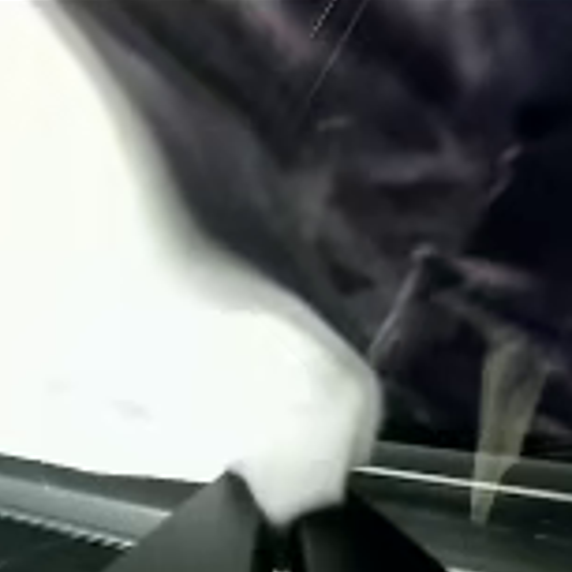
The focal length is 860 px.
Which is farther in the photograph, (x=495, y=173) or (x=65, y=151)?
(x=65, y=151)

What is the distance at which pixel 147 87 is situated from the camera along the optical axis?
11.9 centimetres

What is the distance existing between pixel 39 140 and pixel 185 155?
0.082ft

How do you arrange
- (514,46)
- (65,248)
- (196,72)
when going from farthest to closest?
(65,248) → (196,72) → (514,46)

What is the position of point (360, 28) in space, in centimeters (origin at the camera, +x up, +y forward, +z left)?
(2.9, 9.9, -0.8)

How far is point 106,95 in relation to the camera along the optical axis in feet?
0.400

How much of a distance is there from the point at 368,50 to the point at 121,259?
69 millimetres

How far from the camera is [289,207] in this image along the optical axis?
129mm

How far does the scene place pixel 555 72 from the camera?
0.095 metres

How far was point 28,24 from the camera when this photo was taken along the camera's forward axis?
4.57 inches

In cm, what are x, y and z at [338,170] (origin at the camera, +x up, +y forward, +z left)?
(1.6, 11.9, -0.7)

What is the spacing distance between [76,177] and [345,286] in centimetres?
4.7

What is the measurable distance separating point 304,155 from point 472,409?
6.0 cm

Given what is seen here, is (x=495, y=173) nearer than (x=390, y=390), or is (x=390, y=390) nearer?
(x=495, y=173)

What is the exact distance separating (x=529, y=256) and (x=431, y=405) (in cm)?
4.7

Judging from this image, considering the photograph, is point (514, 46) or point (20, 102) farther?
point (20, 102)

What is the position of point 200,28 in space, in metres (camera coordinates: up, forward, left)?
(0.032, 0.108, 0.011)

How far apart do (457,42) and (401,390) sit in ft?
0.251

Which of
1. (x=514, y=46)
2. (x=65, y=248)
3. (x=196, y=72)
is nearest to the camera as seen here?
(x=514, y=46)

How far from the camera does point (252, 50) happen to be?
0.355ft

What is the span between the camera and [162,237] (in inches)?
5.65

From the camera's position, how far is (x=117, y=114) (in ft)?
0.407

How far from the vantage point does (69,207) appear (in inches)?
5.76
